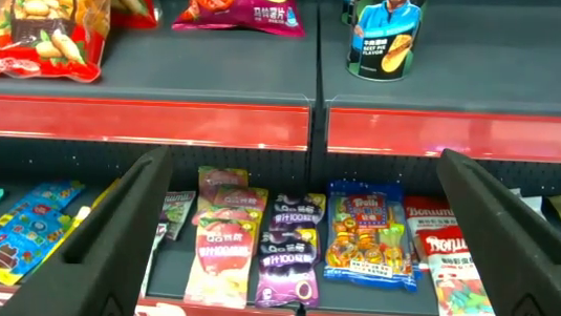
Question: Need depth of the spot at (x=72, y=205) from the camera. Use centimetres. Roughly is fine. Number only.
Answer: 75

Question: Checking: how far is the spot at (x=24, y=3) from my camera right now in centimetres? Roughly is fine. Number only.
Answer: 35

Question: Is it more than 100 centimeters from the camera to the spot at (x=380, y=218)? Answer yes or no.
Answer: no

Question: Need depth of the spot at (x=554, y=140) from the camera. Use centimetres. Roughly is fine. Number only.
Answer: 29

